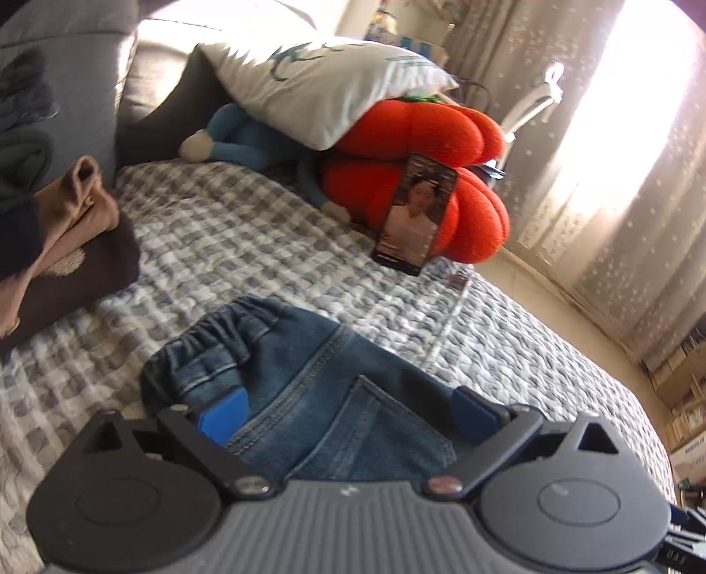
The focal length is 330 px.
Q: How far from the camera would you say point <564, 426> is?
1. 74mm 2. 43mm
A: 1
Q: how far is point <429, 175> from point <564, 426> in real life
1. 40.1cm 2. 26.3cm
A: 1
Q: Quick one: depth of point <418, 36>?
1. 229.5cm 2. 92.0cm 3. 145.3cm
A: 3
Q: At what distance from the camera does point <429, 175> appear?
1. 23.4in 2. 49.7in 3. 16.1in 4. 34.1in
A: 3
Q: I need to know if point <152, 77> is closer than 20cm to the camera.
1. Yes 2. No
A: 2
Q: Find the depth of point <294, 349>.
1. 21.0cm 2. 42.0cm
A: 1
